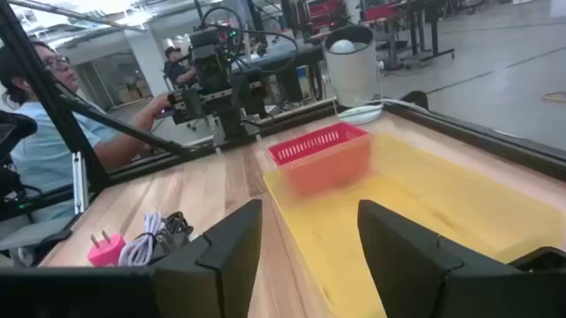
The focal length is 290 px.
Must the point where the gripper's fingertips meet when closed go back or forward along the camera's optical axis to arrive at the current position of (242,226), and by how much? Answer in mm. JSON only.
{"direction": "back", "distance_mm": 29}

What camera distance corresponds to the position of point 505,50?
340.4 cm

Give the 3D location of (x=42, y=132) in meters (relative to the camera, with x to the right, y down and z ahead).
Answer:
(-0.763, -0.092, 0.892)

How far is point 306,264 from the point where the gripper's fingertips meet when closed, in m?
0.231

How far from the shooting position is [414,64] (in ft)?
13.169

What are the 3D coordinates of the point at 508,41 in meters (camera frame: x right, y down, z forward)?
(2.823, -1.519, 3.589)

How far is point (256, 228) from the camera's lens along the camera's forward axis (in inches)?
3.51

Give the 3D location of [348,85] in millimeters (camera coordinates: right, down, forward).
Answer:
(142, -168, 635)

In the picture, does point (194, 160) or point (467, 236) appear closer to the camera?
point (467, 236)

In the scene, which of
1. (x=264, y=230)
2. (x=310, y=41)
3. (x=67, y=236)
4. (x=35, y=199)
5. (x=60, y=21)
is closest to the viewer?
(x=264, y=230)

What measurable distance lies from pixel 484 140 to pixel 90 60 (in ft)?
15.248

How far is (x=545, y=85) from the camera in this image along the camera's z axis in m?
2.633

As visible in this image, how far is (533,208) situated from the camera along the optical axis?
0.230m

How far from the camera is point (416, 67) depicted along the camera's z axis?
3885mm

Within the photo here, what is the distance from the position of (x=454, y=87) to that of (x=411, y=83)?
45.2 centimetres

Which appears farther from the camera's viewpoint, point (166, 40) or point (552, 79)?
point (166, 40)

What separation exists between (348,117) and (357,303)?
0.491 meters

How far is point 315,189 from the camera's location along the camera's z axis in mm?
429

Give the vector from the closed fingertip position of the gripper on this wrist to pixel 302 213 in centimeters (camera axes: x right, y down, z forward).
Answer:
(1.5, 5.5, 29.7)

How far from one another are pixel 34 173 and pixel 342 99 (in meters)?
0.913

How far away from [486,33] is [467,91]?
174.4cm

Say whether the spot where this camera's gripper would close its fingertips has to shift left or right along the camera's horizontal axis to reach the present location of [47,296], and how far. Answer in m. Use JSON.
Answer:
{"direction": "left", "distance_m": 0.041}

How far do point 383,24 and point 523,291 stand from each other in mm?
4966

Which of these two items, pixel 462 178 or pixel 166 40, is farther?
pixel 166 40

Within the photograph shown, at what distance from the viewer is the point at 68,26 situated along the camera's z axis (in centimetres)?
381.3

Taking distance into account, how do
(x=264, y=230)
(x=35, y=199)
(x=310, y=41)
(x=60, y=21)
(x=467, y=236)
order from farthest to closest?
(x=60, y=21) > (x=310, y=41) > (x=35, y=199) > (x=264, y=230) > (x=467, y=236)

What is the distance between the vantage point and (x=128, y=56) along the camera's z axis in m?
3.895
